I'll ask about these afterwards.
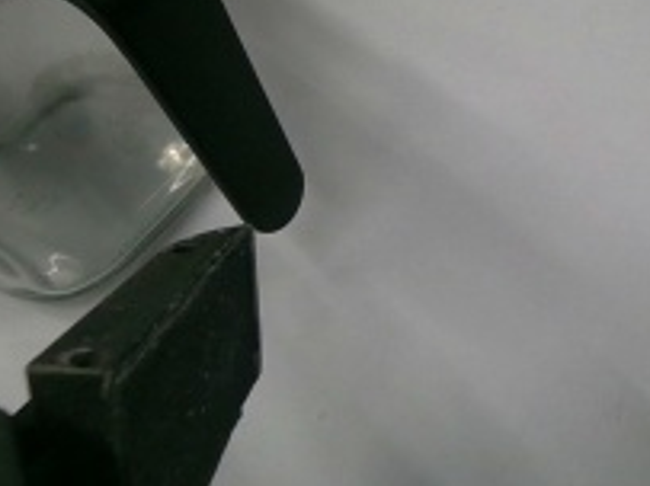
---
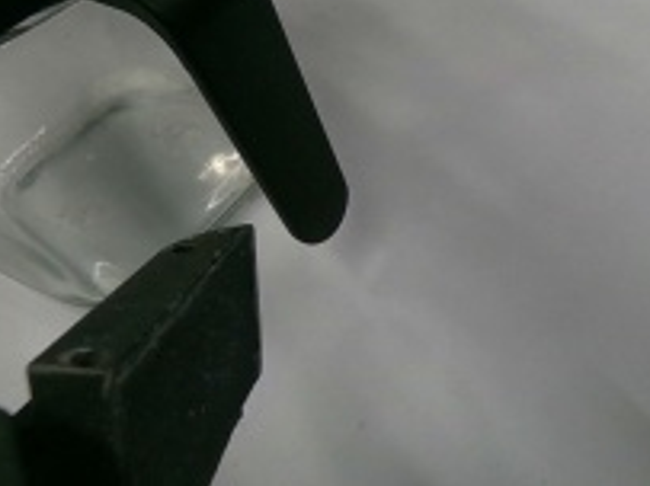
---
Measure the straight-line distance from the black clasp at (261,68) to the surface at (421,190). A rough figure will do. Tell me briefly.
Somewhere around 7 centimetres.
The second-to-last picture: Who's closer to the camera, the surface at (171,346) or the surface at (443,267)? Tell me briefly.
Looks like the surface at (171,346).
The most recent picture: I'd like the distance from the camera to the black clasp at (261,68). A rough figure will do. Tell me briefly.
11 centimetres or so.
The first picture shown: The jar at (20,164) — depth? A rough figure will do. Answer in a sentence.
I'd say 14 centimetres.
